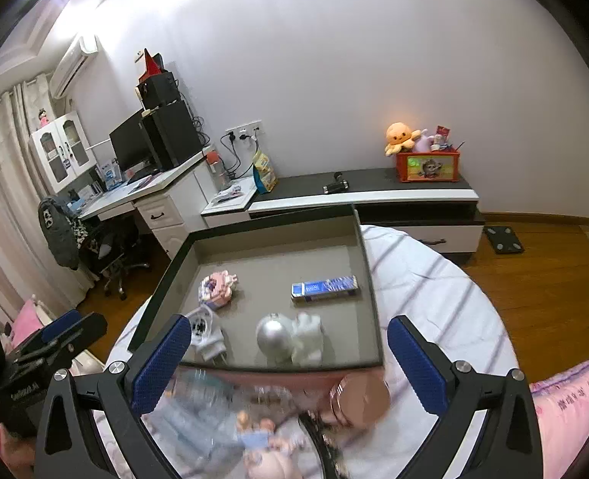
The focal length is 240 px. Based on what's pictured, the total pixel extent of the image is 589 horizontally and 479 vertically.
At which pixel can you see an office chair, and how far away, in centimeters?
(109,252), 140.3 centimeters

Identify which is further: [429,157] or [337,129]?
[337,129]

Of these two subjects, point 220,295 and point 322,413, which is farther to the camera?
point 220,295

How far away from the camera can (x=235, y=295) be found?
0.316 m

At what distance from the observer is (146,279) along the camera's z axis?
5.397ft

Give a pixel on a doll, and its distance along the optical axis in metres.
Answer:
(261, 440), 0.147 metres

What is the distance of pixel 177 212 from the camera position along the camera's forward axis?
1106 mm

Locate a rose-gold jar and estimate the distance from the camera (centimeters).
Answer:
[361,398], 13.8 centimeters

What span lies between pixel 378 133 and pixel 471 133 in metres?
0.578

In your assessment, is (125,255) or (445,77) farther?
(125,255)

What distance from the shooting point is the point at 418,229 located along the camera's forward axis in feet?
3.355

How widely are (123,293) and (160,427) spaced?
1814 mm

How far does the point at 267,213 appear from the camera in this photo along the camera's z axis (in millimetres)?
1191

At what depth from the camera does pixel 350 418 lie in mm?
125

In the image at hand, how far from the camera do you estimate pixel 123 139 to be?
1.283m

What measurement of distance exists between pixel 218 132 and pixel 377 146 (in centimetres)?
96.4

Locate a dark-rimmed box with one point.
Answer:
(371,294)

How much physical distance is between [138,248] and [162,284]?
5.894 feet

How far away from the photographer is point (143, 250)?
1.783m

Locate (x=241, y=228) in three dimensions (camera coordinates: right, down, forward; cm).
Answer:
(-8.3, -1.7, 36.8)

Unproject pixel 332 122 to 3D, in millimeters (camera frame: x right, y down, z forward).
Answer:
(212, -642, 1168)

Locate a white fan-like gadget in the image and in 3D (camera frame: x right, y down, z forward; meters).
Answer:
(206,332), at (-0.097, 0.102, 0.232)

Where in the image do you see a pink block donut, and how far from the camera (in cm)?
[217,286], 29.8 cm
